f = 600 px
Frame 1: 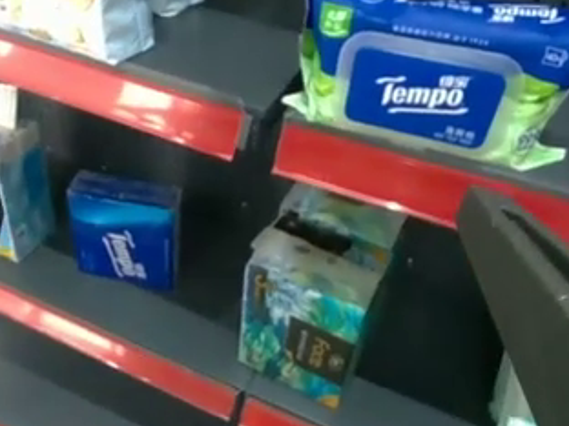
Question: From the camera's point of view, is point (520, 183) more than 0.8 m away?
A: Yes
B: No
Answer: B

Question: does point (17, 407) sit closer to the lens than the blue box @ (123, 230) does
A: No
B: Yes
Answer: A

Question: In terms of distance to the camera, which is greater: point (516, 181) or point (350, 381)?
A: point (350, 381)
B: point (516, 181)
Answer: A

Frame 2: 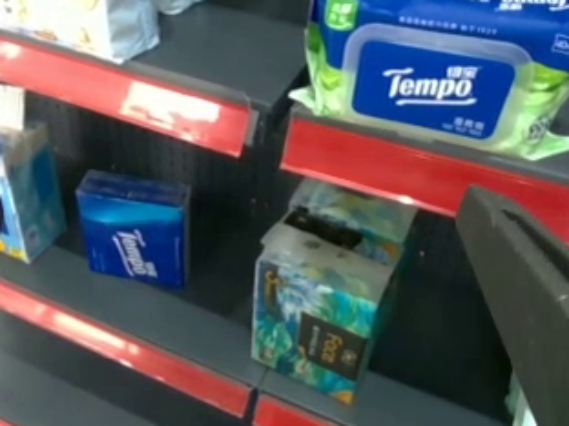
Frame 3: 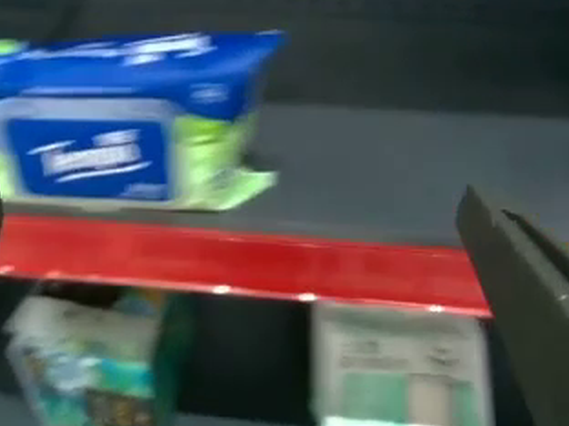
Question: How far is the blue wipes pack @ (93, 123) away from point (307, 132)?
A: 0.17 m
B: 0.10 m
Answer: A

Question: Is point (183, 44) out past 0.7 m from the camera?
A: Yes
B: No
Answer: B

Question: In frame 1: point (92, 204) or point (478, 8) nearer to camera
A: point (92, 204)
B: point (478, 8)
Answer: B

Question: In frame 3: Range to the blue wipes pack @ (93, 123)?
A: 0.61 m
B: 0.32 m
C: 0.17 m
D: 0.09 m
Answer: B

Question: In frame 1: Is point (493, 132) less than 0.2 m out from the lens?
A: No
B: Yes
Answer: A

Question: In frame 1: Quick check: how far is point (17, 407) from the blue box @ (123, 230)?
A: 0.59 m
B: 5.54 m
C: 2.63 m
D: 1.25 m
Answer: A

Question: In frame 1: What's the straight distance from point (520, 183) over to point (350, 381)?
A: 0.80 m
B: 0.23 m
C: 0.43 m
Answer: C

